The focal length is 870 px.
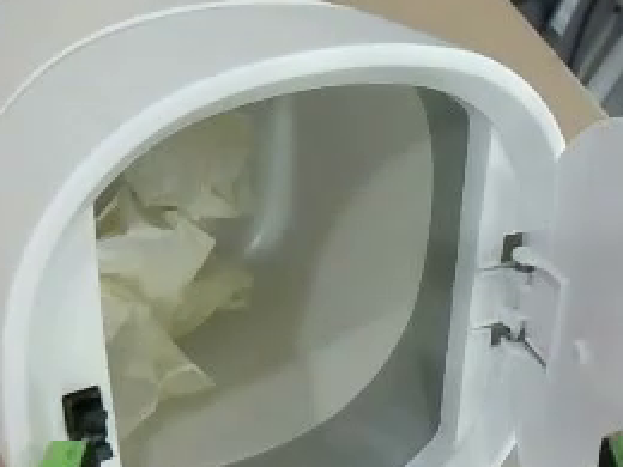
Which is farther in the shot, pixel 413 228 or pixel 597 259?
pixel 413 228

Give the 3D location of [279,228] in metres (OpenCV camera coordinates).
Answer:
(-0.011, -0.002, 0.295)

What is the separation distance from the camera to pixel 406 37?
153 mm

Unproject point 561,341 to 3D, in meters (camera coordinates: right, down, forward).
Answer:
(0.054, 0.024, 0.183)

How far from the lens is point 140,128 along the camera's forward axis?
13.3 cm

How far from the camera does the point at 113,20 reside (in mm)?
171

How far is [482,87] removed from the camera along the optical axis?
16.8 cm

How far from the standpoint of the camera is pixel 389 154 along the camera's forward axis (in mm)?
248

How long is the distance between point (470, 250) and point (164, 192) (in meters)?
0.113

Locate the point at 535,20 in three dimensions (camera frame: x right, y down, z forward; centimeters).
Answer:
(41.0, -39.2, 153.1)

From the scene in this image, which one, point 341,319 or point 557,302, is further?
point 341,319

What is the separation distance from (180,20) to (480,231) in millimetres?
83

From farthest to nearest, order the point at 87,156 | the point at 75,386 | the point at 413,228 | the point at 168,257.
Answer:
the point at 168,257
the point at 413,228
the point at 75,386
the point at 87,156

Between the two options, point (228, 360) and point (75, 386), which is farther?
point (228, 360)

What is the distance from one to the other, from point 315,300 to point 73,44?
14.1 centimetres

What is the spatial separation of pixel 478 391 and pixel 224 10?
0.378 ft

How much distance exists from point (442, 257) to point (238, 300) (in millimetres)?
87

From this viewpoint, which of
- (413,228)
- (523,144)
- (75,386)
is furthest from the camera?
(413,228)

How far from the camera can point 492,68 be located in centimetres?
16.4

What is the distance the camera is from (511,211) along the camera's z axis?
0.192 meters

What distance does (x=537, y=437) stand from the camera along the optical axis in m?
0.196

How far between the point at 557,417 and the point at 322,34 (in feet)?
0.328

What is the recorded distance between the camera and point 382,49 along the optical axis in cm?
14.7
